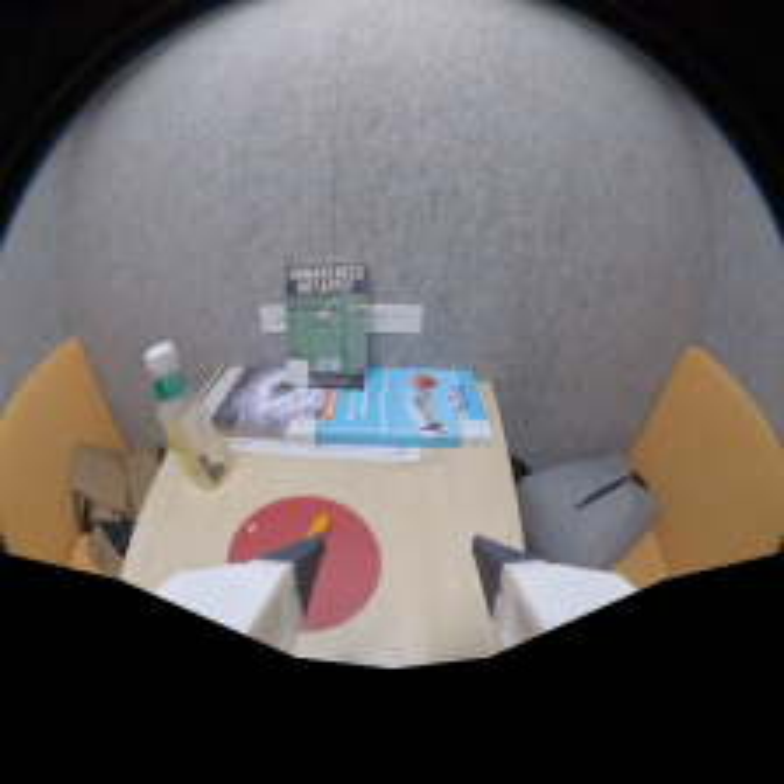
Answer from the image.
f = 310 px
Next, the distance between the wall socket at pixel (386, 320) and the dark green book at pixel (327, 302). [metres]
~0.109 m
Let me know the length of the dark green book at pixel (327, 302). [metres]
~0.200 m
